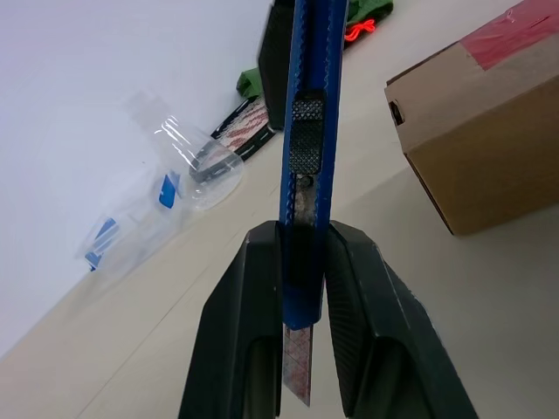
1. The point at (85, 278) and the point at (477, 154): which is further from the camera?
the point at (85, 278)
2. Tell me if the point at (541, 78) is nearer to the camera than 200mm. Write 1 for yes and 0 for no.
1
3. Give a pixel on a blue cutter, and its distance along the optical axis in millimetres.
(308, 132), 83mm
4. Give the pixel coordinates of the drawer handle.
no drawer handle in this image
